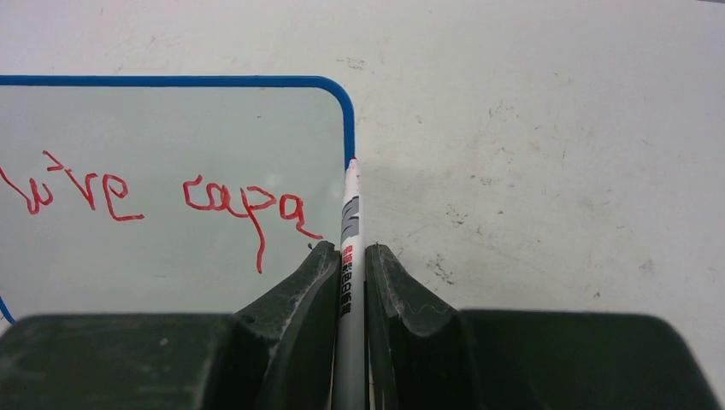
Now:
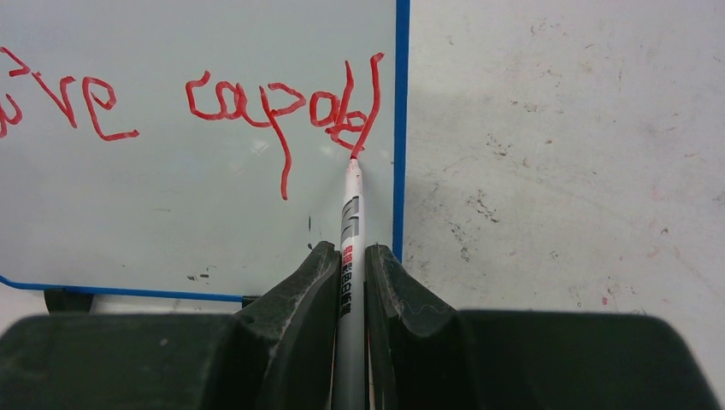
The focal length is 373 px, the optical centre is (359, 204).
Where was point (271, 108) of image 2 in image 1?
[249, 204]
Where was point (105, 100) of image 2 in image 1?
[119, 191]
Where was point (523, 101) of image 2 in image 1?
[479, 175]
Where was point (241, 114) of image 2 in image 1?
[226, 207]
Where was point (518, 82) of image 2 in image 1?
[476, 158]
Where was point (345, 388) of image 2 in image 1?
on the gripper
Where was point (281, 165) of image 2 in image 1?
[257, 246]
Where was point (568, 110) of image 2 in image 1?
[518, 184]
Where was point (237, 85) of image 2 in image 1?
[223, 186]
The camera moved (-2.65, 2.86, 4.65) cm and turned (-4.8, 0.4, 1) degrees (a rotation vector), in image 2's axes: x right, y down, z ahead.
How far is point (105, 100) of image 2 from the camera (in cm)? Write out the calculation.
Match in image 1: (119, 191)
Lens distortion: small
Without the rotation = (119, 191) rotated by (4.8, -0.4, -1) degrees = (113, 164)
Disparity in y = 164 − 100 = 64 px
Pixels from centre = 164 − 204 = -40 px
Depth = (focal length × move down − pixels from centre × move ahead) / disparity = (373 × 2.86 − (-40) × 4.65) / 64 = (1066.78 − (-186)) / 64 = 1252.78 / 64 = 19.6 cm
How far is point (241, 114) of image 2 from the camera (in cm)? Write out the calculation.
Match in image 1: (226, 207)
Lens distortion: small
Without the rotation = (226, 207) rotated by (4.8, -0.4, -1) degrees = (223, 178)
Disparity in y = 178 − 114 = 64 px
Pixels from centre = 178 − 204 = -26 px
Depth = (focal length × move down − pixels from centre × move ahead) / disparity = (373 × 2.86 − (-26) × 4.65) / 64 = (1066.78 − (-120.9)) / 64 = 1187.68 / 64 = 18.6 cm
